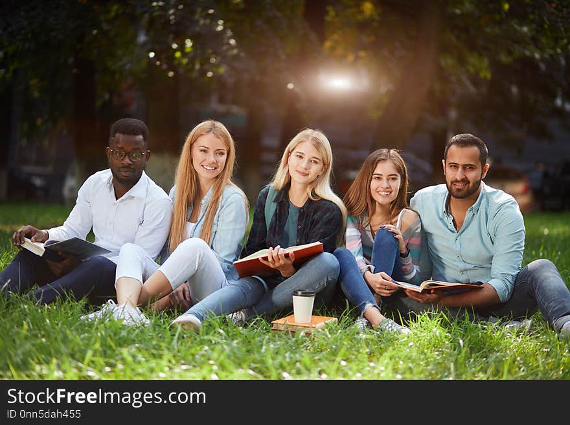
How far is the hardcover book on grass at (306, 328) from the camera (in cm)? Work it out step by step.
Opposite edges: (273, 321), (336, 323)
Physical span ≈ 37.5 cm
Apparent span = √((336 - 273)² + (323 - 321)²) = 63 px
Focal length ≈ 1390 px
Distance from the camera = focal length × physical span / apparent span = 1390 × 37.5 / 63 = 827.4 cm
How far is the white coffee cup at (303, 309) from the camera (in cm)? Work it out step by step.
Opposite edges: (303, 289), (303, 324)
Physical span ≈ 21.0 cm
Apparent span = 324 - 289 = 35 px
Distance from the camera = focal length × physical span / apparent span = 1390 × 21.0 / 35 = 834.0 cm
